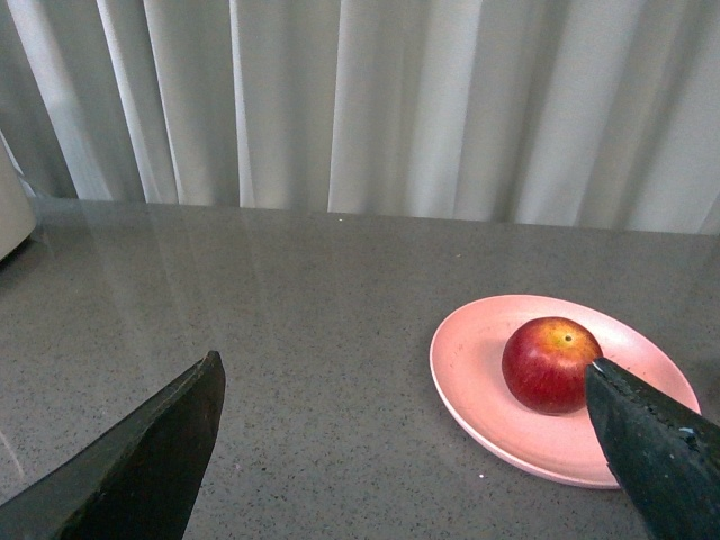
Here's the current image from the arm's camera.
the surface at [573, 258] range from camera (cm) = 63
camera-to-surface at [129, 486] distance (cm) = 7
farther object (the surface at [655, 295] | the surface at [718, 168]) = surface at [718, 168]
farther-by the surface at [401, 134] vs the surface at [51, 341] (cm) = 22
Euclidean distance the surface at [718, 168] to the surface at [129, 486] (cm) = 82
